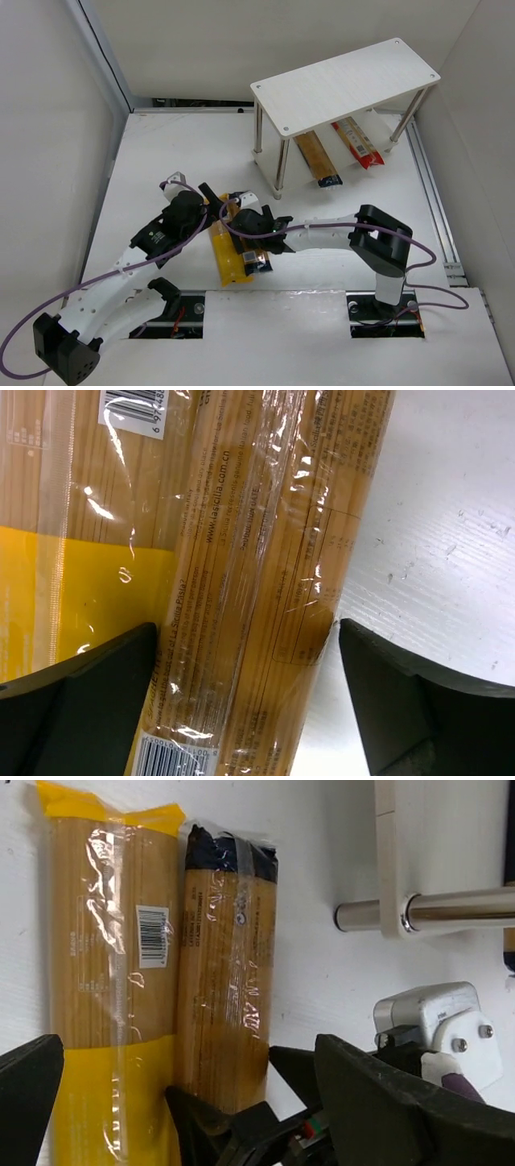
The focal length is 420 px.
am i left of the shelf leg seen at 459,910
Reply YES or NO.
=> YES
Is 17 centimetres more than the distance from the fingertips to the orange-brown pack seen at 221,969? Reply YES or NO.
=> YES
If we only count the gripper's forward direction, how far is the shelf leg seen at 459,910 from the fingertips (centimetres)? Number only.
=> 13.5
